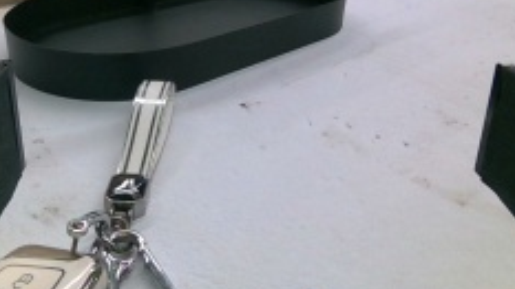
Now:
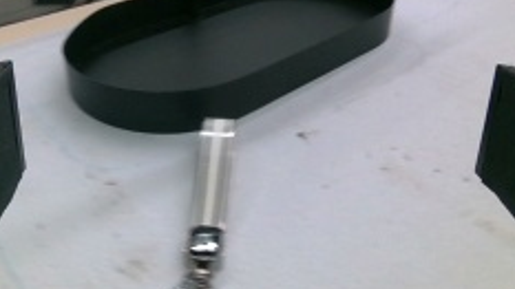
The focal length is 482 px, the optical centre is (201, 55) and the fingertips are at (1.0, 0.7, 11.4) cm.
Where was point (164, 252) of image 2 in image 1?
[84, 201]
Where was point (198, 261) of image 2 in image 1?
[116, 204]
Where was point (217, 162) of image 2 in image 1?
[151, 120]
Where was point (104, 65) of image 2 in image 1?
[50, 39]
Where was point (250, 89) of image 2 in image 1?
[196, 64]
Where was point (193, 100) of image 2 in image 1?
[136, 69]
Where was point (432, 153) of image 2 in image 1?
[374, 122]
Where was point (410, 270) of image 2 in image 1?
[341, 219]
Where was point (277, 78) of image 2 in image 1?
[225, 55]
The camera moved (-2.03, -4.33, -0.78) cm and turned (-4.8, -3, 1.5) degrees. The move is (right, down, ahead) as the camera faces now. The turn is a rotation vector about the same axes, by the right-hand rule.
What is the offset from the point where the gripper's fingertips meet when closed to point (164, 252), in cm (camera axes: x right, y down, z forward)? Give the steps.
Match in image 1: (84, 201)
Lens distortion: small
Without the rotation = (84, 201) rotated by (4.8, 3, -1.5) degrees = (116, 159)
Parallax in y = 159 - 252 = -93 px
Pixels from centre = 159 - 55 = 104 px
Depth = (focal length × move down - pixels from centre × move ahead) / parallax = (482 × (-4.33) - 104 × (-0.78)) / (-93) = (-2087.06 - (-81.12)) / (-93) = -2005.94 / (-93) = 21.6 cm
Right of the camera = (x - centre x) × depth / focal length = (164 - 201) × 21.6 / 482 = -1.7 cm
Down from the camera = (y - centre y) × depth / focal length = (252 - 55) × 21.6 / 482 = 8.8 cm
Offset = (right, down, depth) - fingertips = (-1.7, 8.8, 21.6) - (1.0, 0.7, 11.4) = (-2.7, 8.1, 10.2) cm
Between the fingers? no
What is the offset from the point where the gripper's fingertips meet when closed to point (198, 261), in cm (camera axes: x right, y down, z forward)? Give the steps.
Match in image 1: (116, 204)
Lens distortion: small
Without the rotation = (116, 204) rotated by (4.8, 3, -1.5) degrees = (147, 162)
Parallax in y = 162 - 261 = -99 px
Pixels from centre = 162 - 55 = 107 px
Depth = (focal length × move down - pixels from centre × move ahead) / parallax = (482 × (-4.33) - 107 × (-0.78)) / (-99) = (-2087.06 - (-83.46)) / (-99) = -2003.6 / (-99) = 20.2 cm
Right of the camera = (x - centre x) × depth / focal length = (198 - 201) × 20.2 / 482 = -0.1 cm
Down from the camera = (y - centre y) × depth / focal length = (261 - 55) × 20.2 / 482 = 8.6 cm
Offset = (right, down, depth) - fingertips = (-0.1, 8.6, 20.2) - (1.0, 0.7, 11.4) = (-1.1, 7.9, 8.8) cm
Between the fingers? no
